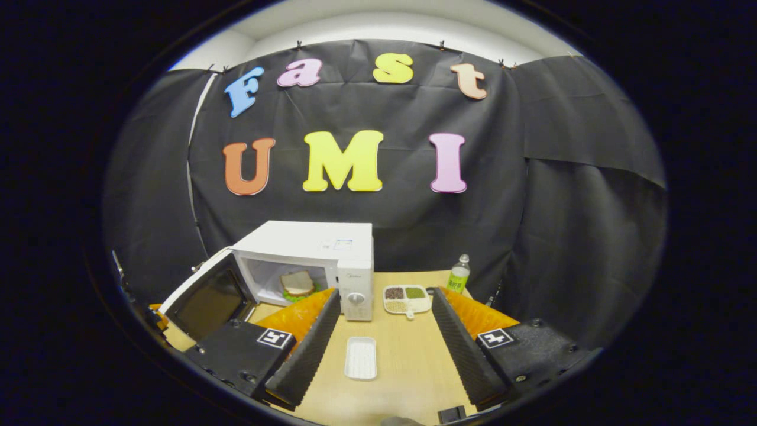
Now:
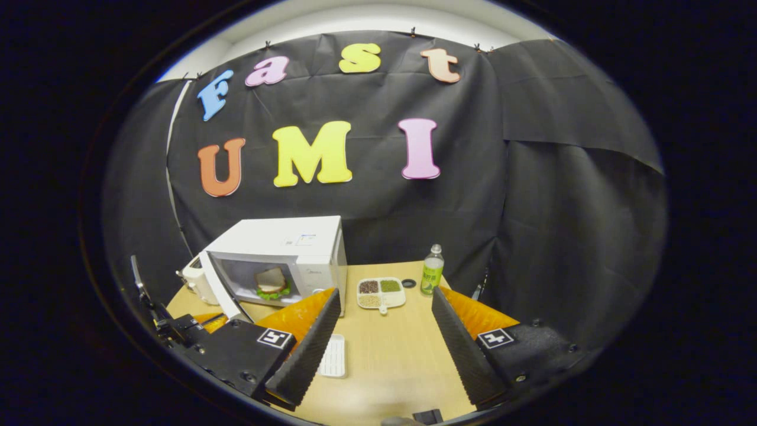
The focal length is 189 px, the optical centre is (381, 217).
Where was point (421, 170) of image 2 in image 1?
[449, 184]
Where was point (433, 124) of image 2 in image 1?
[461, 140]
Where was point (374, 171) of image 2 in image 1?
[403, 182]
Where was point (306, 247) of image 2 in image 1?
[344, 251]
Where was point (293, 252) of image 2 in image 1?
[331, 256]
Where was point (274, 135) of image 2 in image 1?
[306, 138]
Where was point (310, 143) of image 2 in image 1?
[342, 150]
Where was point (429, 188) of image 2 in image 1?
[456, 202]
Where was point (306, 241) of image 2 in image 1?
[344, 245]
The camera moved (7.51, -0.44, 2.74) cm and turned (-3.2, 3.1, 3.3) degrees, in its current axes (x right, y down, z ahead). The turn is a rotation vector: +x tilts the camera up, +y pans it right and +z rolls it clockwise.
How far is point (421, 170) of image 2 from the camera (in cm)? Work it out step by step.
In image 1: (449, 184)
Lens distortion: too large to triangulate
Depth ≈ 77.3 cm
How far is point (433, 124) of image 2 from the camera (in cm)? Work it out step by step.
In image 1: (461, 140)
Lens distortion: too large to triangulate
Depth ≈ 70.6 cm
